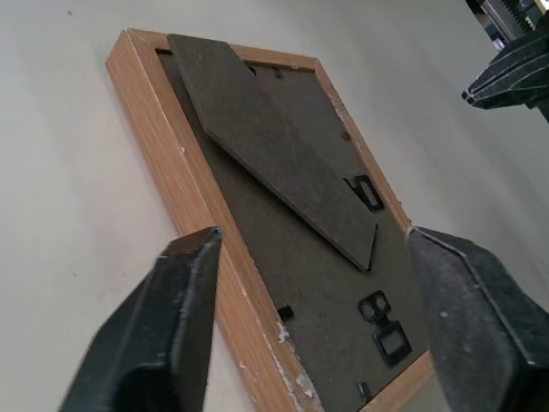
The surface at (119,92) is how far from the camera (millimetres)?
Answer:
182 millimetres
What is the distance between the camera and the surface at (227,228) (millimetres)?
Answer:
155 millimetres
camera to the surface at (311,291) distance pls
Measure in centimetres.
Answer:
16.6 centimetres
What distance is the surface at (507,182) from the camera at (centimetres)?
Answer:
42.3 centimetres
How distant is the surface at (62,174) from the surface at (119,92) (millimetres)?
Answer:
46 millimetres
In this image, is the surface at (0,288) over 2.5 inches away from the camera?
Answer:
yep
